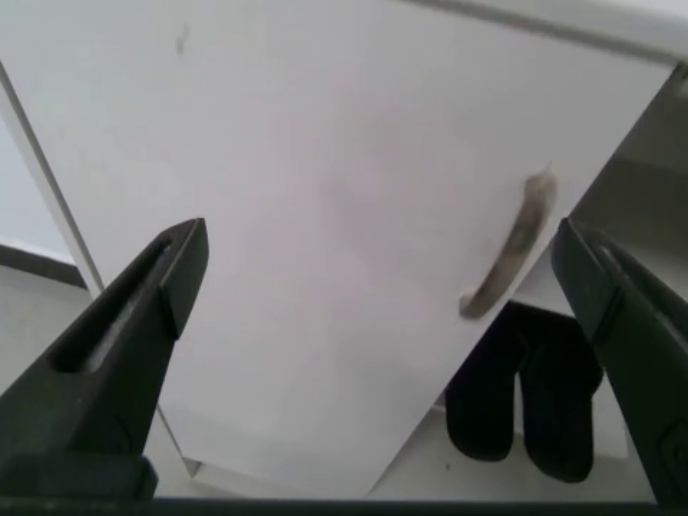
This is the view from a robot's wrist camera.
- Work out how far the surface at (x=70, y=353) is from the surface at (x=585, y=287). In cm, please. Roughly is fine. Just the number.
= 11
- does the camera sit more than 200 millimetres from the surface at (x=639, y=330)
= No
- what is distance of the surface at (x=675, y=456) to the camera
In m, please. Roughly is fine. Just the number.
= 0.08
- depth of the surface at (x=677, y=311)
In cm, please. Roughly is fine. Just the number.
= 9
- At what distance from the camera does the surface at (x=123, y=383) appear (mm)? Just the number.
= 80
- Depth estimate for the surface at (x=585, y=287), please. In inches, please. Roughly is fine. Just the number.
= 4
